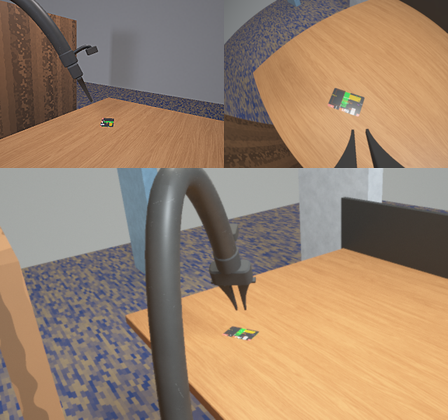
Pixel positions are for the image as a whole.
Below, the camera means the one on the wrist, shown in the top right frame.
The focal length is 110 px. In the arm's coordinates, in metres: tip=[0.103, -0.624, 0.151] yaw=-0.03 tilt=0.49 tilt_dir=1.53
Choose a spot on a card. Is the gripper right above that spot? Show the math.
Card: at (346, 102)
Where the gripper would land: (356, 130)
Error right in the image ~ -0.024 m
Error up in the image ~ 0.073 m
Image right, in the arm's axes = (cos(yaw), sin(yaw)) = (cos(-0.03), sin(-0.03)) = (1.000, -0.030)
Image up, in the arm's axes = (-sin(yaw), cos(yaw)) = (0.030, 1.000)
Move = error right * image right + error up * image up = -0.024 * (1.000, -0.030) + 0.073 * (0.030, 1.000) = (-0.022, 0.074) m
New position = tip + move = (0.103, -0.624) + (-0.022, 0.074) = (0.081, -0.550) m
Distance to move = sqrt((-0.022)**2 + 0.074**2) = 0.077 m
Lined up (within 0.02 m)? 0.077 >= 0.02, so no
